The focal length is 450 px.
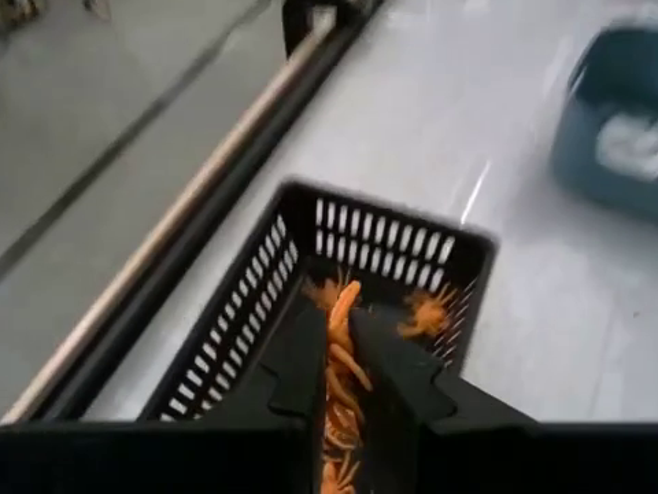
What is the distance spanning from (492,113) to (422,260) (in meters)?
0.15

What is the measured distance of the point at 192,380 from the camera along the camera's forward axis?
0.20 meters

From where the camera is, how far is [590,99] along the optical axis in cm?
28.9

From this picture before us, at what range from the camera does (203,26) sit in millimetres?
1882

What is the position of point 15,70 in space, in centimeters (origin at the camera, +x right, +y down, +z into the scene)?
(-136.9, -77.1, 183.6)

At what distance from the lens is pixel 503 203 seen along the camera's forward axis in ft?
0.92

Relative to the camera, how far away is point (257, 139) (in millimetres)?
311

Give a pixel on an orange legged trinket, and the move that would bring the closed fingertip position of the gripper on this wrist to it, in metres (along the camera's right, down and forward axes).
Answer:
(340, 330), offset (0.000, -0.001, -0.009)

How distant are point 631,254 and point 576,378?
0.08 meters

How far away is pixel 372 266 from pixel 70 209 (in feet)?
4.66

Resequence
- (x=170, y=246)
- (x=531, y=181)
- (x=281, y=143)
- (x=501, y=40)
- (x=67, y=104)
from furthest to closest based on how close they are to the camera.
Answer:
(x=67, y=104)
(x=501, y=40)
(x=281, y=143)
(x=531, y=181)
(x=170, y=246)

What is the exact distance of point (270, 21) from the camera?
6.073 feet

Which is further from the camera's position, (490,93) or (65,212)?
(65,212)

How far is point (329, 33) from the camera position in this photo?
0.37 meters

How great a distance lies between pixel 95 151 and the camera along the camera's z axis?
4.973ft

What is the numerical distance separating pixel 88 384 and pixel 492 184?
264 millimetres

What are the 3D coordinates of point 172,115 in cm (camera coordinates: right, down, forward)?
(-57.4, -47.8, 158.3)

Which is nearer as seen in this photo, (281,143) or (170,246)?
(170,246)
